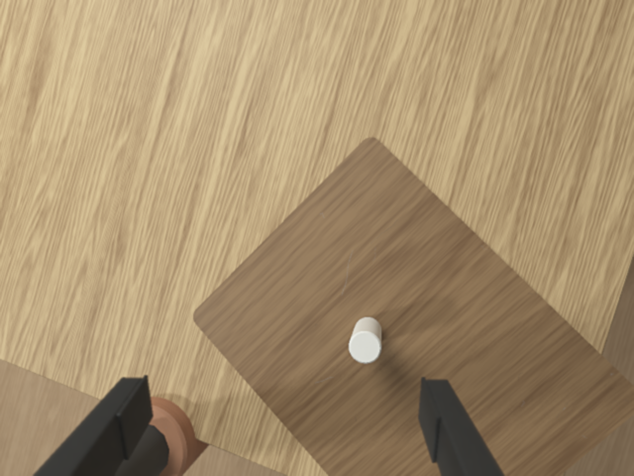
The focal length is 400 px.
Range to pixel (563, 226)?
357 mm
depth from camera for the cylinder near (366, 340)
317 mm
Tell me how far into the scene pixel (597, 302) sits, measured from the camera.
351 mm
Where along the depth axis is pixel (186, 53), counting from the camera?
420 mm
